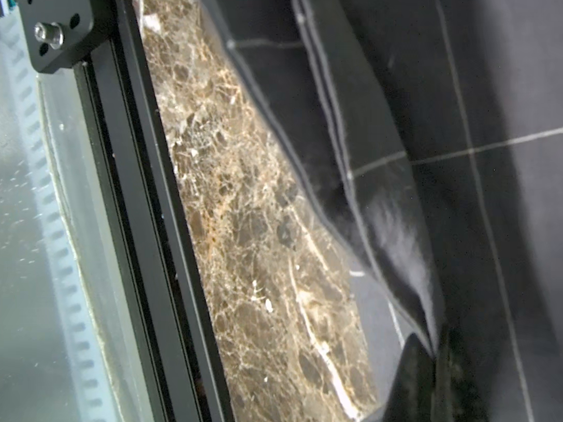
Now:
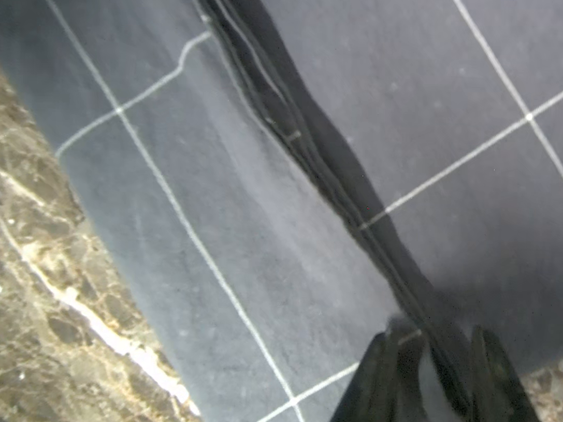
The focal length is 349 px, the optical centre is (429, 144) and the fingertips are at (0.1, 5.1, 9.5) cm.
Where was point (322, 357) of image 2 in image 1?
out of view
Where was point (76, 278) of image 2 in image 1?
[333, 338]
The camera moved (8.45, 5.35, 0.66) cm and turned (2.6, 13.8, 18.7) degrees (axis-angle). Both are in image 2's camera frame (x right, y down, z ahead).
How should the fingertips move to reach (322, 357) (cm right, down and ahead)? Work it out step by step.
Same point in image 1: out of view, so can't triangulate
Depth ≈ 10.6 cm
Right of the camera ≈ -3.3 cm
Down from the camera ≈ 6.1 cm
From the fingertips = (right, down, depth) - fingertips = (-3.3, 6.1, 10.6) - (0.1, 5.1, 9.5) = (-3.4, 1.0, 1.1) cm
Between the fingers? maybe
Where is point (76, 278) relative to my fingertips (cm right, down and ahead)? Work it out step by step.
Same point in image 1: (333, 338)
Lens distortion: small
With the camera's turn undone = (333, 338) rotated by (-2.6, -13.8, -18.7) degrees = (313, 413)
Disparity in x = 313 - 76 = 237 px
Pixels from centre = 313 - 429 = -116 px
Depth = (focal length * move right - pixels from centre * move ahead) / disparity = (349 * 8.45 - (-116) * 0.66) / 237 = (2949.05 - (-76.56)) / 237 = 3025.61 / 237 = 12.8 cm
Right of the camera ≈ -13.0 cm
Down from the camera ≈ 4.6 cm
From the fingertips = (right, down, depth) - fingertips = (-13.0, 4.6, 12.8) - (0.1, 5.1, 9.5) = (-13.1, -0.5, 3.3) cm
Between the fingers? no
